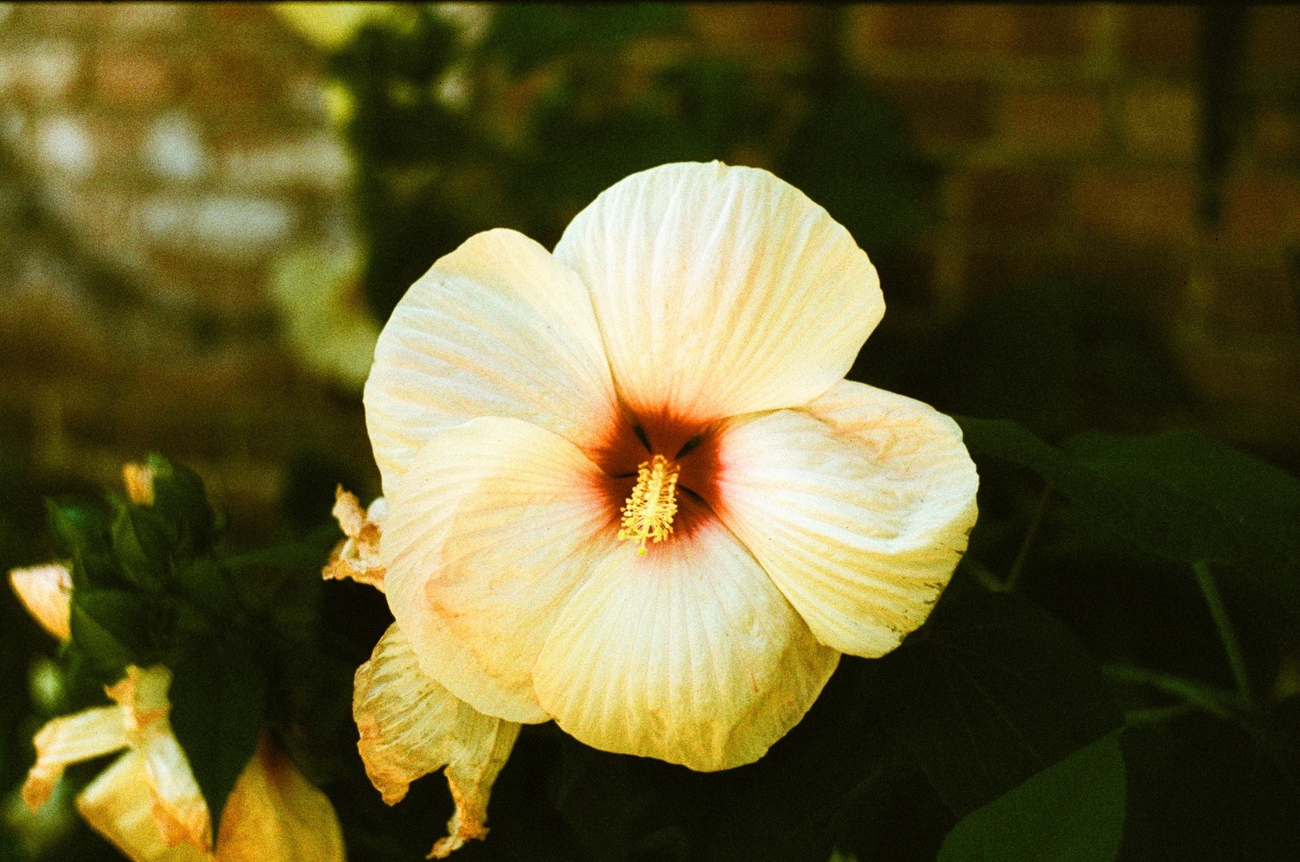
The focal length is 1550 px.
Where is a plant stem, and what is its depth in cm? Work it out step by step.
Position in the image: (1225, 629)
Opposite edges: (1199, 562), (1252, 704)
Span in the image = sqrt((1252 - 1199)**2 + (704 - 562)**2) = 152 px
True span ~ 4.8 cm
Distance = focal length * true span / span in the image = 1550 * 4.8 / 152 = 48.9 cm
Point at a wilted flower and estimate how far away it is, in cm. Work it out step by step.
Position in the image: (131, 769)
Opposite edges: (60, 717), (211, 822)
Span in the image = sqrt((211 - 60)**2 + (822 - 717)**2) = 184 px
True span ~ 5.3 cm
Distance = focal length * true span / span in the image = 1550 * 5.3 / 184 = 44.6 cm
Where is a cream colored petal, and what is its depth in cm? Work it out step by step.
Position in the image: (722, 291)
Opposite edges: (560, 239), (864, 335)
Span in the image = sqrt((864 - 560)**2 + (335 - 239)**2) = 319 px
True span ~ 8.0 cm
Distance = focal length * true span / span in the image = 1550 * 8.0 / 319 = 38.9 cm
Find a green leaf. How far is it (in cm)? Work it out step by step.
Position in the image: (992, 697)
Opposite edges: (880, 707), (1106, 684)
Span in the image = sqrt((1106 - 880)**2 + (707 - 684)**2) = 227 px
True span ~ 6.1 cm
Distance = focal length * true span / span in the image = 1550 * 6.1 / 227 = 41.7 cm
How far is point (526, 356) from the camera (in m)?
0.399
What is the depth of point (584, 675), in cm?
38.1
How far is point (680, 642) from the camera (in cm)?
38.0
